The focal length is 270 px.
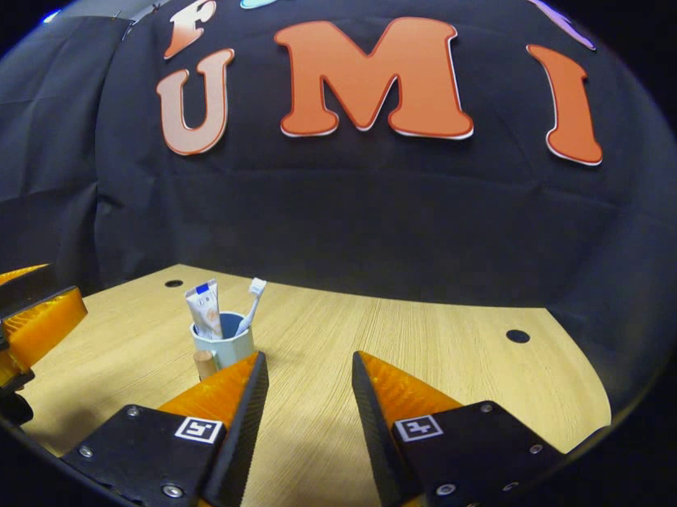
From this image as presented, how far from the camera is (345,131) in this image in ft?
1.44

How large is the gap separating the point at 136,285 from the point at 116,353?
0.37 meters

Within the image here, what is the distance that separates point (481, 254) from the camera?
1.549ft

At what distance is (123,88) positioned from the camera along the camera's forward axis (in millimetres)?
486

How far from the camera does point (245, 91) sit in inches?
17.52

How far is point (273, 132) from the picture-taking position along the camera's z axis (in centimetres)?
47.9

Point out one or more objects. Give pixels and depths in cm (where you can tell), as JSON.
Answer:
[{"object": "brush", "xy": [253, 301]}, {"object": "desktop", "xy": [434, 353], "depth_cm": 43.6}, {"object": "tube", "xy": [204, 309]}, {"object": "cup", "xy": [226, 346]}]

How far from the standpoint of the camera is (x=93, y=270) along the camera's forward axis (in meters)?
0.58

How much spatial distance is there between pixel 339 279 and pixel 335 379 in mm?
275

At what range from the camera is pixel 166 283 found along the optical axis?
68.1 cm

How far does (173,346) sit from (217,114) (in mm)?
606

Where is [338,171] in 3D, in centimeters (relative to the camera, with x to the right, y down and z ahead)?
(0.4, -17.8, 48.2)

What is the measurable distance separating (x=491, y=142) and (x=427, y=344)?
435 millimetres

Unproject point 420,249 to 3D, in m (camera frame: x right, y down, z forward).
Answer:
(0.165, -0.008, 0.511)

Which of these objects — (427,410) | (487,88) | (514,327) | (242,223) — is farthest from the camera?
(242,223)

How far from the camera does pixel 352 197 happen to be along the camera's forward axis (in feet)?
1.64

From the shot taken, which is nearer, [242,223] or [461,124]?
[461,124]

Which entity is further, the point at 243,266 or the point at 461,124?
the point at 243,266
